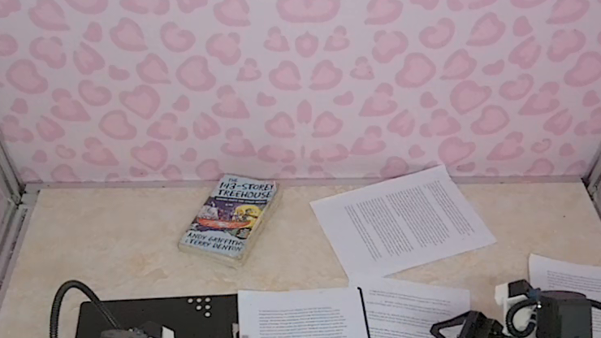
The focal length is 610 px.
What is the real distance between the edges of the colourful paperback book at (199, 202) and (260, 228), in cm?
13.9
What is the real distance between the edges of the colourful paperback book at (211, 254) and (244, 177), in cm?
18.6
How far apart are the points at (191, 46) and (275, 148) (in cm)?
26.8
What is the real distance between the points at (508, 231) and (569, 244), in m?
0.112
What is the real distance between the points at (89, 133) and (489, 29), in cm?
75.0
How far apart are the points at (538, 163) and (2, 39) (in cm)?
104.3
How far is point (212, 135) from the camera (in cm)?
118.1
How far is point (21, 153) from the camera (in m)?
1.203
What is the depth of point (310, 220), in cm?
117.2
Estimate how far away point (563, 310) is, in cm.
73.1
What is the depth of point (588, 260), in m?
1.120
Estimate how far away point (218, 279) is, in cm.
108.6
